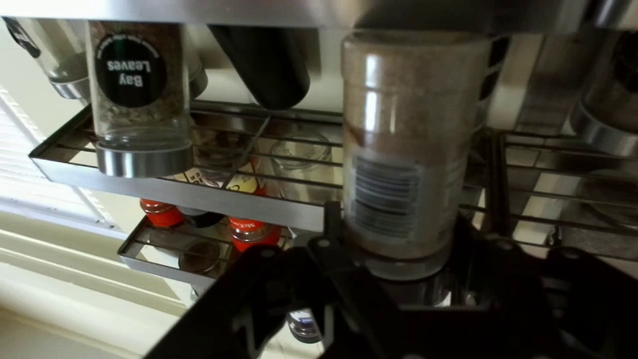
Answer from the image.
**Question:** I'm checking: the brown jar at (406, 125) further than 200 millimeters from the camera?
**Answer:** No.

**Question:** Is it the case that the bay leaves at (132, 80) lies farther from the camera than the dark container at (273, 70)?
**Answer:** No.

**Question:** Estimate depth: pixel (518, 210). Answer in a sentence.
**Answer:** In this image, the depth of pixel (518, 210) is roughly 209 millimeters.

